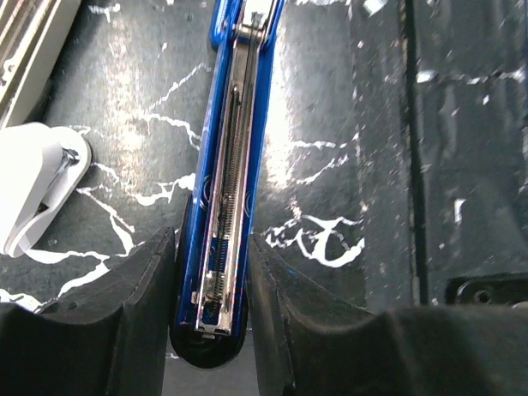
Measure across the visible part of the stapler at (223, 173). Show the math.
True size ≈ 2.5 cm
Edges: (196, 170), (257, 178)
Size in the image = √((257 - 196)² + (178 - 170)²) = 62 px
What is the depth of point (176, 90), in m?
0.195
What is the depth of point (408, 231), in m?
0.207
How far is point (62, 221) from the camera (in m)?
0.194
